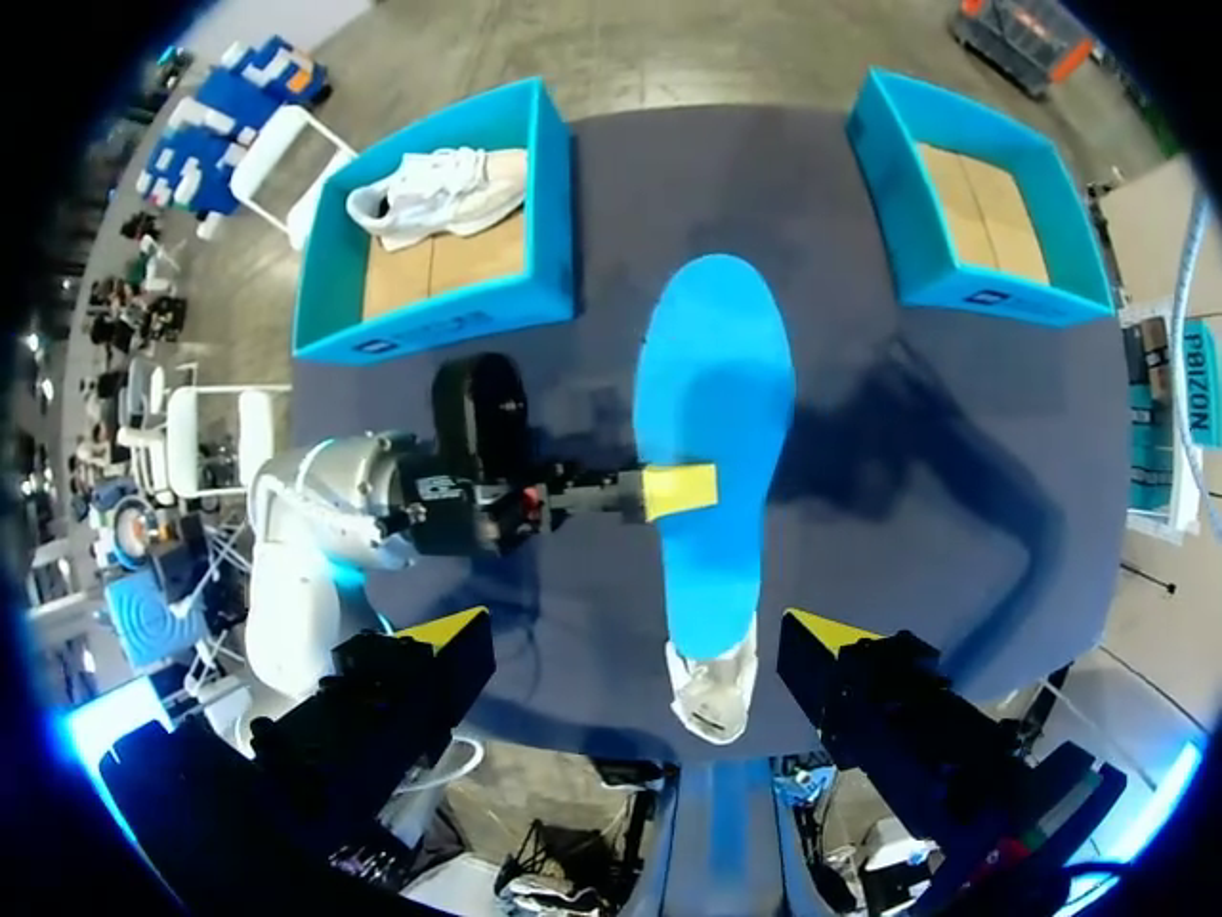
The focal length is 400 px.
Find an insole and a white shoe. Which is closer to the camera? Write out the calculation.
Insole: at (715, 371), depth ≈ 20.9 cm
White shoe: at (464, 190), depth ≈ 37.8 cm
Comparison: 20.9 < 37.8
Closer: insole
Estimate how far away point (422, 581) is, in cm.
53.2
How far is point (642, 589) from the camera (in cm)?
48.1
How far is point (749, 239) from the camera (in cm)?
41.7
